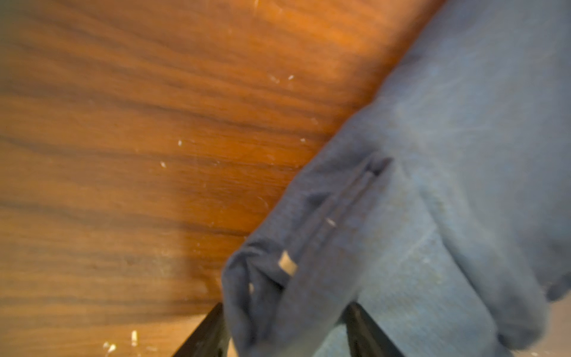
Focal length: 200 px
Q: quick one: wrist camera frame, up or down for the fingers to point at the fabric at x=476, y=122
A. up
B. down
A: A. up
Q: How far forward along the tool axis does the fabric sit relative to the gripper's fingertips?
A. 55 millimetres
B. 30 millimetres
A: B. 30 millimetres
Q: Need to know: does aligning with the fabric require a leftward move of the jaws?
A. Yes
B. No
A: B. No
